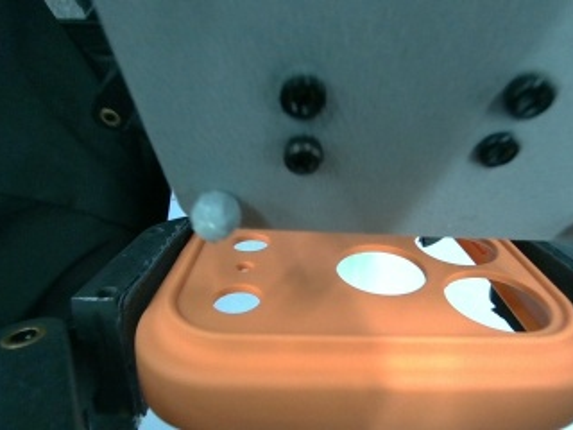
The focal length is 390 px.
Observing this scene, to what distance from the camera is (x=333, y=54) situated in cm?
4.8

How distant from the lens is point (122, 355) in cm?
6.7

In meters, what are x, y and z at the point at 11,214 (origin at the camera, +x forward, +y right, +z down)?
(0.227, -0.154, 0.000)

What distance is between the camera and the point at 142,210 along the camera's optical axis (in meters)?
0.287

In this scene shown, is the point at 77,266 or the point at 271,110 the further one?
the point at 77,266

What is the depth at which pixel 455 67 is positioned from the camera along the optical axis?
0.048 metres

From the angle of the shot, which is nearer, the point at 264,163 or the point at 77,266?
the point at 264,163

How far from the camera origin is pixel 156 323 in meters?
0.066

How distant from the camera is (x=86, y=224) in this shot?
0.254m

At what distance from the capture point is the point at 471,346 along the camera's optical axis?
0.058 metres

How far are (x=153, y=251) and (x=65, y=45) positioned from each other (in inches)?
10.18

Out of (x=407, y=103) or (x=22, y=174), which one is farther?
(x=22, y=174)

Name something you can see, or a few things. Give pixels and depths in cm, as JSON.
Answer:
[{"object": "case", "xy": [371, 346], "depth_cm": 5.8}]

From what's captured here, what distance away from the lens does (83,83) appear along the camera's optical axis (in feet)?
0.888

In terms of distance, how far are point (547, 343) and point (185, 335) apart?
0.057 m

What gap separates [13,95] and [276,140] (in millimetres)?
248

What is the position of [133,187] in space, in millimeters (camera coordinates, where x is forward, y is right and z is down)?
(283, -108, -20)

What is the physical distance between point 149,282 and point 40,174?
0.202 meters
